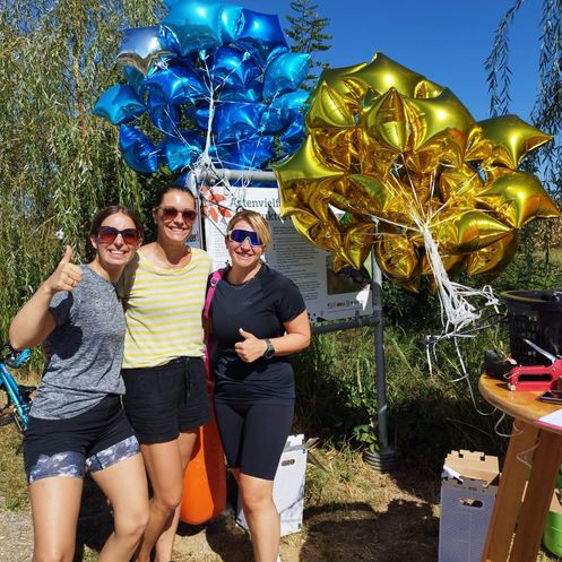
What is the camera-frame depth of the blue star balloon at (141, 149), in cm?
357.2
